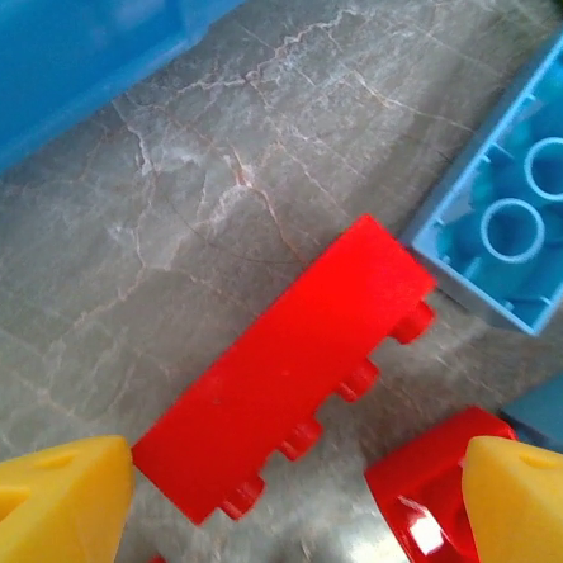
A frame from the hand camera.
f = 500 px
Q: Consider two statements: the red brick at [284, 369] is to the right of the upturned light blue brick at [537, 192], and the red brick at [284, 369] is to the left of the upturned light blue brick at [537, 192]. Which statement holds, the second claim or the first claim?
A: the second claim
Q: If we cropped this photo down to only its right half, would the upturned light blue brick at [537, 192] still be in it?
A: yes
